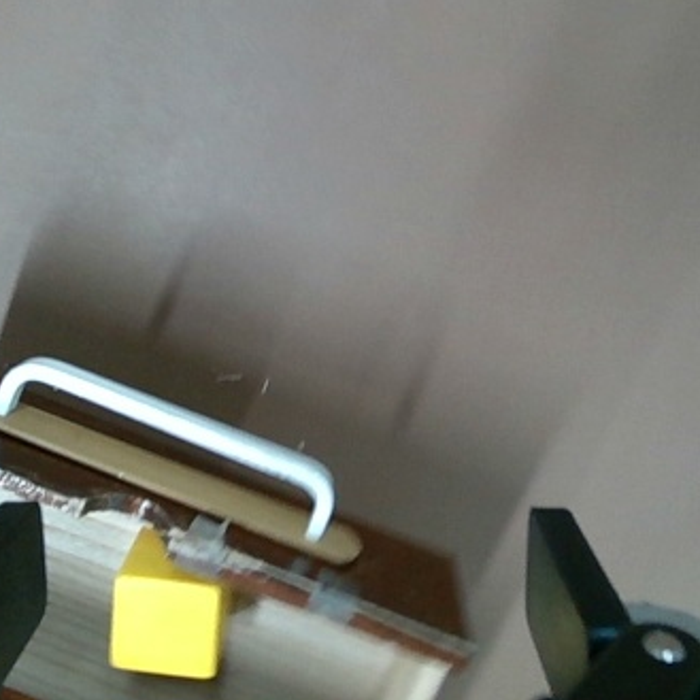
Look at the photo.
(1) Please report the left/right offset of the block at (169, 611) from the gripper.
A: left by 2.8 in
B: right by 2.8 in
Solution: A
(2) I need to know whether the handle at (173, 428) is less than 20 in from the hand's fingertips.
A: No
B: Yes
Solution: B
(3) Given the gripper's current pointing direction, how far ahead of the fingertips is the block at (169, 611)?
A: 3.8 in
B: 8.1 in
Solution: B
